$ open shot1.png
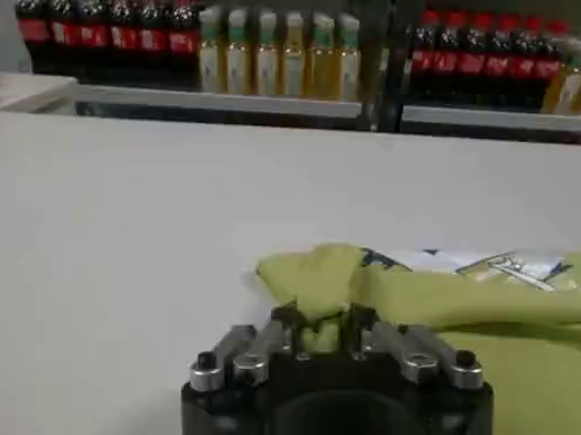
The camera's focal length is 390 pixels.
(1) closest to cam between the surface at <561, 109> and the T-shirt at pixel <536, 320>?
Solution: the T-shirt at pixel <536, 320>
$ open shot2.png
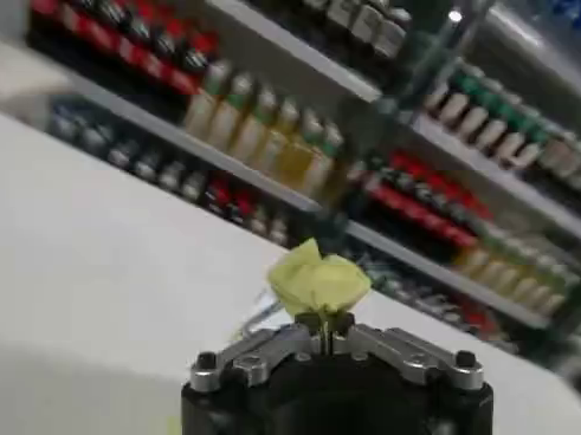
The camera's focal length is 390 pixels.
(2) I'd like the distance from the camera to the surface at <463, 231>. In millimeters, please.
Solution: about 1253 mm
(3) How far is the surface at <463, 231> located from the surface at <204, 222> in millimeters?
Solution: about 965 mm
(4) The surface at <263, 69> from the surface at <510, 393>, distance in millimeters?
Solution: about 1128 mm
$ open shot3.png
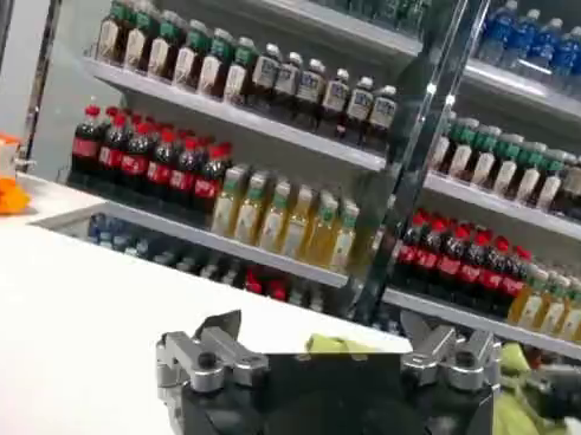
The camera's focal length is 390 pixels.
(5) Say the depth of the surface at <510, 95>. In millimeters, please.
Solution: about 1187 mm
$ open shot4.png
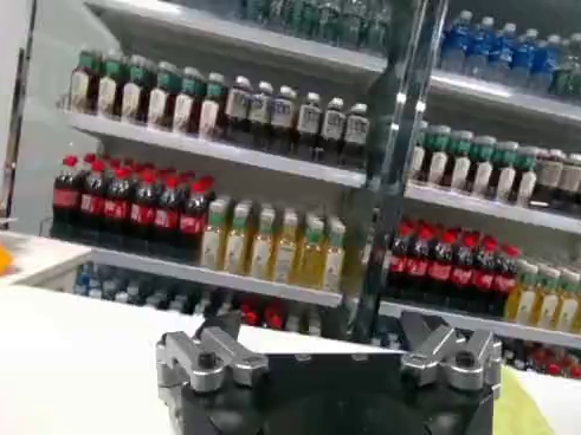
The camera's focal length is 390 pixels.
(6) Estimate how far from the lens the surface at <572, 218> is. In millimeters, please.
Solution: about 1189 mm
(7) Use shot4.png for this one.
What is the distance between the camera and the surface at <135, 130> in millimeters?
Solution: about 1111 mm
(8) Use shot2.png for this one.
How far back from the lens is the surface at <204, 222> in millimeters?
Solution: about 576 mm
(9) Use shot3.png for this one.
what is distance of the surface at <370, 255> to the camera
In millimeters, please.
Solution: about 1060 mm
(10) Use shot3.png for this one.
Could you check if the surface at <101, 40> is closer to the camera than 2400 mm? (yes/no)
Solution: yes
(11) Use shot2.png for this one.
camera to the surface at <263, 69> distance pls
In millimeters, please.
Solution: about 1303 mm
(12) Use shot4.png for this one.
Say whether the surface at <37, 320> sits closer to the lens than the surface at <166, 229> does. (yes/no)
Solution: yes
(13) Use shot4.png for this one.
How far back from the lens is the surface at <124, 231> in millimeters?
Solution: about 1133 mm
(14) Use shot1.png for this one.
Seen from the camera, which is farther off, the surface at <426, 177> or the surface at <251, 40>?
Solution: the surface at <251, 40>
